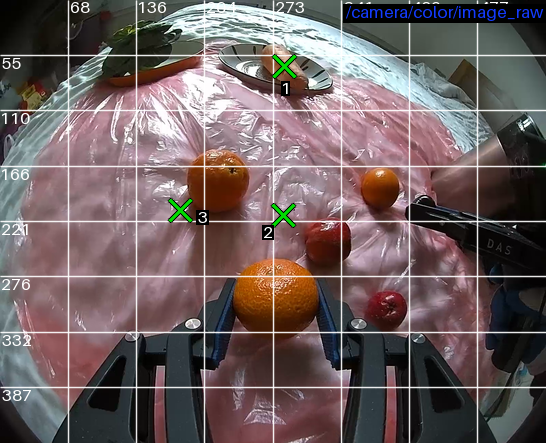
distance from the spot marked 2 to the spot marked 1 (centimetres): 21.7
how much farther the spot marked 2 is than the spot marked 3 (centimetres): 2.2
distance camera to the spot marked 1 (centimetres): 21.6
